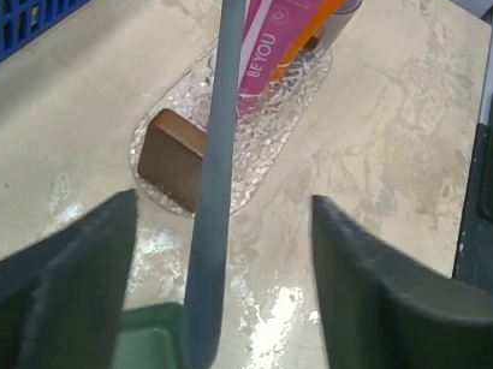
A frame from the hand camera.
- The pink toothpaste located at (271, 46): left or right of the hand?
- right
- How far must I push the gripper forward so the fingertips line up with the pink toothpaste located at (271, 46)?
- 18.9 centimetres
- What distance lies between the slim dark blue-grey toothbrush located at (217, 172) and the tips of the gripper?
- 3.0 centimetres
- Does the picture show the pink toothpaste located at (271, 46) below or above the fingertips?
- above
